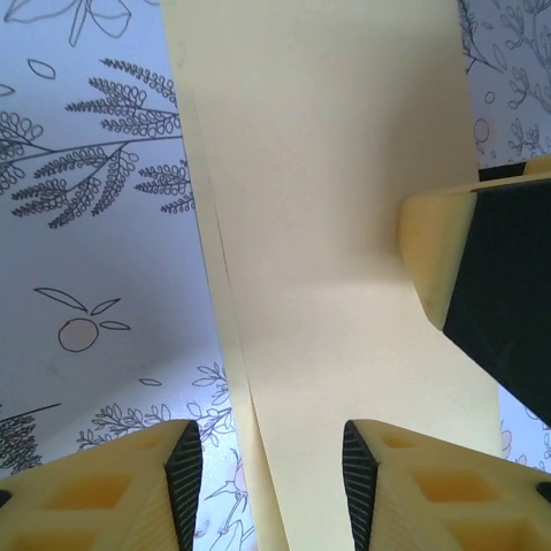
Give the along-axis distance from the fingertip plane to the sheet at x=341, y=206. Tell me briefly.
Roughly 2.6 inches ahead of the tips.
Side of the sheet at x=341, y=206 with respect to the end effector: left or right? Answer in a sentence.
It's right for the sheet at x=341, y=206.
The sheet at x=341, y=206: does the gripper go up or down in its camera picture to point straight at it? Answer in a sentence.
Move up in the image.
